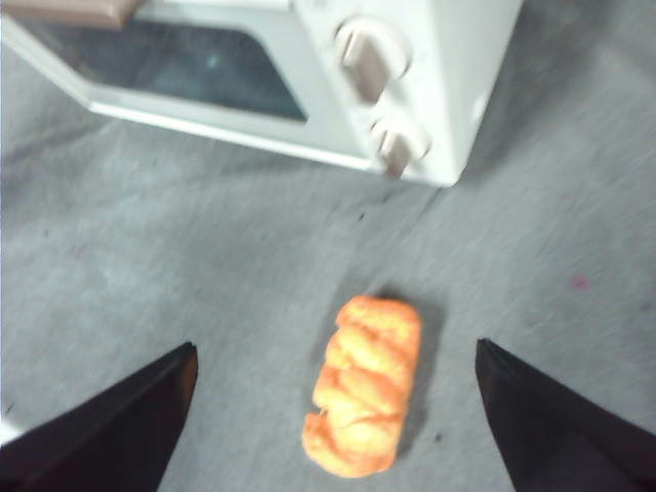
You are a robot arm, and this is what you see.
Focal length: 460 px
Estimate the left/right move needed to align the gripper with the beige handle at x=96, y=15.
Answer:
11.8 cm to the left
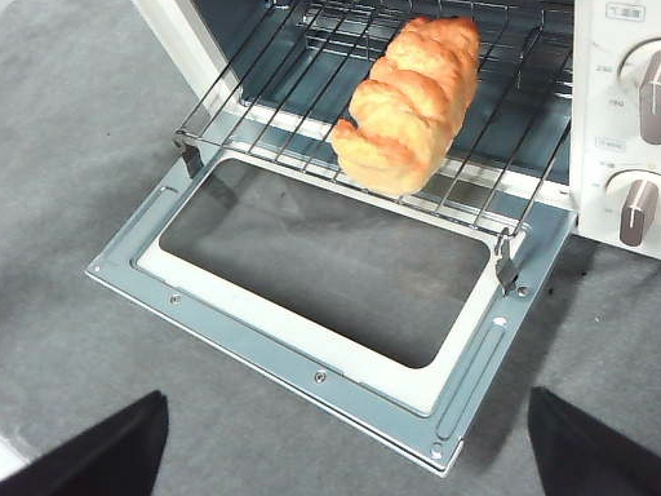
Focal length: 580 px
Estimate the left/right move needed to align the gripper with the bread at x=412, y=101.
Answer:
3.3 cm to the right
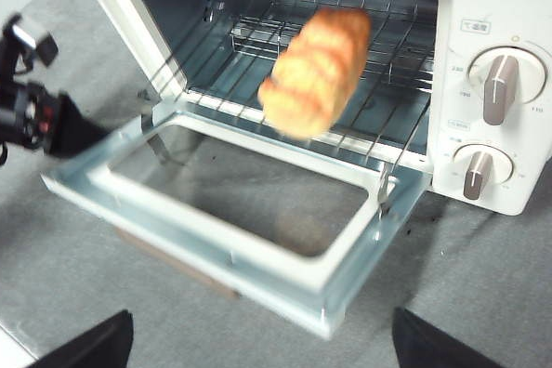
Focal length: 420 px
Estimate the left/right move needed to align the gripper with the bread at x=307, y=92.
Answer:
3.1 cm to the right
